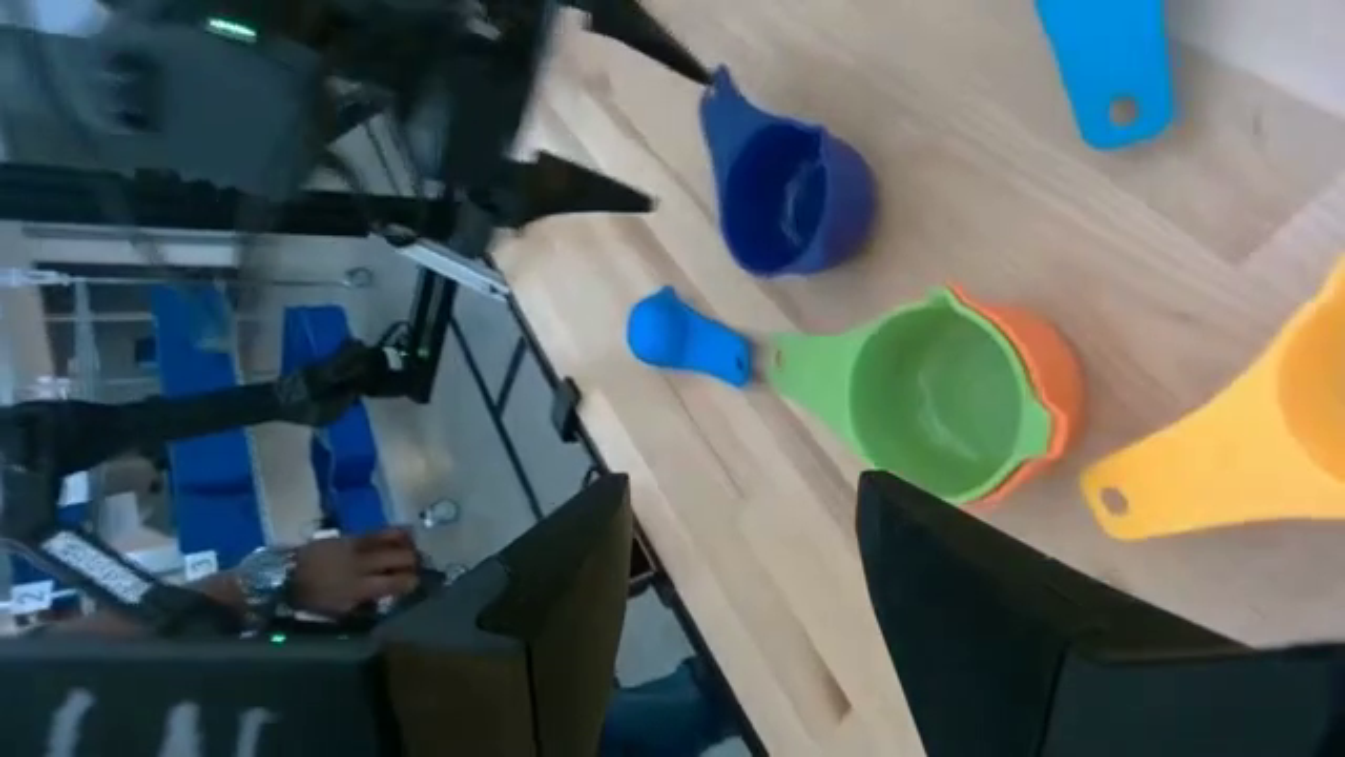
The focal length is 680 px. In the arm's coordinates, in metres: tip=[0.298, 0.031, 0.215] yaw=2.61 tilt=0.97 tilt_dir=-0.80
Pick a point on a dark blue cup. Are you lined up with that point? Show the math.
Dark blue cup: pixel (791, 175)
Spot straight below the gripper: (1216, 387)
Gap right in the picture ~ -0.190 m
Gap up in the picture ~ 0.094 m
Picture right, in the arm's axes = (cos(yaw), sin(yaw)) = (cos(2.61), sin(2.61)) = (-0.862, 0.507)
Picture up, in the arm's axes = (-sin(yaw), cos(yaw)) = (-0.507, -0.862)
Move = gap right * picture right + gap up * picture up = -0.190 * (-0.862, 0.507) + 0.094 * (-0.507, -0.862) = (0.116, -0.177) m
Goal = tip + move = (0.298, 0.031) + (0.116, -0.177) = (0.414, -0.146) m
Length of the move = sqrt(0.116**2 + (-0.177)**2) = 0.212 m
Lined up (within 0.02 m)? 0.212 >= 0.02, so no
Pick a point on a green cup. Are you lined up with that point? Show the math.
Green cup: pixel (913, 381)
Spot straight below the gripper: (1216, 387)
Gap right in the picture ~ -0.103 m
Gap up in the picture ~ -0.007 m
Picture right, in the arm's axes = (cos(yaw), sin(yaw)) = (cos(2.61), sin(2.61)) = (-0.862, 0.507)
Picture up, in the arm's axes = (-sin(yaw), cos(yaw)) = (-0.507, -0.862)
Move = gap right * picture right + gap up * picture up = -0.103 * (-0.862, 0.507) + (-0.007) * (-0.507, -0.862) = (0.092, -0.046) m
Goal = tip + move = (0.298, 0.031) + (0.092, -0.046) = (0.390, -0.015) m
Length of the move = sqrt(0.092**2 + (-0.046)**2) = 0.103 m
Lined up (within 0.02 m)? 0.103 >= 0.02, so no
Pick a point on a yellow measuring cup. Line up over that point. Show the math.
Yellow measuring cup: pixel (1245, 463)
Spot straight below the gripper: (1216, 387)
Gap right in the picture ~ 0.020 m
Gap up in the picture ~ -0.017 m
Picture right, in the arm's axes = (cos(yaw), sin(yaw)) = (cos(2.61), sin(2.61)) = (-0.862, 0.507)
Picture up, in the arm's axes = (-sin(yaw), cos(yaw)) = (-0.507, -0.862)
Move = gap right * picture right + gap up * picture up = 0.020 * (-0.862, 0.507) + (-0.017) * (-0.507, -0.862) = (-0.009, 0.025) m
Goal = tip + move = (0.298, 0.031) + (-0.009, 0.025) = (0.289, 0.056) m
Length of the move = sqrt((-0.009)**2 + 0.025**2) = 0.027 m
Lined up before the move (within 0.02 m)? 0.027 >= 0.02, so no
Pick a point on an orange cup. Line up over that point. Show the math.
Orange cup: pixel (1039, 343)
Spot straight below the gripper: (1216, 387)
Gap right in the picture ~ -0.045 m
Gap up in the picture ~ 0.014 m
Picture right, in the arm's axes = (cos(yaw), sin(yaw)) = (cos(2.61), sin(2.61)) = (-0.862, 0.507)
Picture up, in the arm's axes = (-sin(yaw), cos(yaw)) = (-0.507, -0.862)
Move = gap right * picture right + gap up * picture up = -0.045 * (-0.862, 0.507) + 0.014 * (-0.507, -0.862) = (0.032, -0.035) m
Goal = tip + move = (0.298, 0.031) + (0.032, -0.035) = (0.330, -0.004) m
Length of the move = sqrt(0.032**2 + (-0.035)**2) = 0.047 m
Lined up before the move (within 0.02 m)? 0.047 >= 0.02, so no
